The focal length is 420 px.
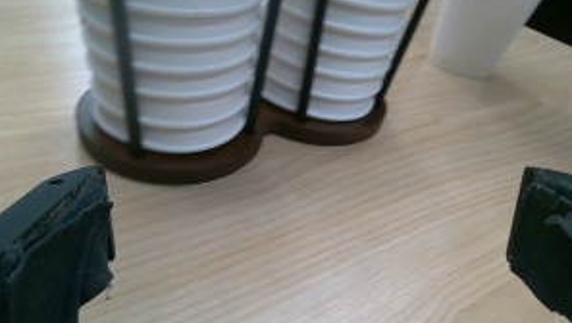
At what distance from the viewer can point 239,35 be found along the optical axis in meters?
0.188

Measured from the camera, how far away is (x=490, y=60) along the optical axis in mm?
388

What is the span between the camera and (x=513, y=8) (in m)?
0.353

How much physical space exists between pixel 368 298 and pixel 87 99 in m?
0.185

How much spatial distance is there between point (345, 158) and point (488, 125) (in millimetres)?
138

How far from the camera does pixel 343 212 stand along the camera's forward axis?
0.219 meters

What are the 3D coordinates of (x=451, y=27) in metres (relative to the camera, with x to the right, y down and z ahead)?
(0.147, -0.119, 0.382)

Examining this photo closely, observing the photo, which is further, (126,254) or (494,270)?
(494,270)

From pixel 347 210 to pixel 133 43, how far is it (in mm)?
130

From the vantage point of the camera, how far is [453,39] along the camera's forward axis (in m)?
0.384

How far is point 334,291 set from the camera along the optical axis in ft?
0.585

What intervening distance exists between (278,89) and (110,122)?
0.332 feet

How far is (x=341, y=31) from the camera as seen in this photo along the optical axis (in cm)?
22.8

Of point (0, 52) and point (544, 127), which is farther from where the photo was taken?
point (544, 127)

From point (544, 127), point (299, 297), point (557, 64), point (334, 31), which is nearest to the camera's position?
point (299, 297)

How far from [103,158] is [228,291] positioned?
96mm

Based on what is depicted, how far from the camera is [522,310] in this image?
0.189 m

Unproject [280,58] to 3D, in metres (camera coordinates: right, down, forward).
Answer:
(-0.004, -0.061, 0.249)

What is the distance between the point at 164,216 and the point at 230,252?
3.7 centimetres

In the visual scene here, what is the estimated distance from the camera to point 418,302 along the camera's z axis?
0.597 ft

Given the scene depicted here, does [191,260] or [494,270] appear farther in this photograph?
[494,270]

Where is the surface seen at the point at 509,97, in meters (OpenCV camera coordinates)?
(0.196, -0.056, 0.377)

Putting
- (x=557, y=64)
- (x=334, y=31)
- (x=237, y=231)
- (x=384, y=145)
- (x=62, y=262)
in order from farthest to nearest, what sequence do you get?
1. (x=557, y=64)
2. (x=384, y=145)
3. (x=334, y=31)
4. (x=237, y=231)
5. (x=62, y=262)
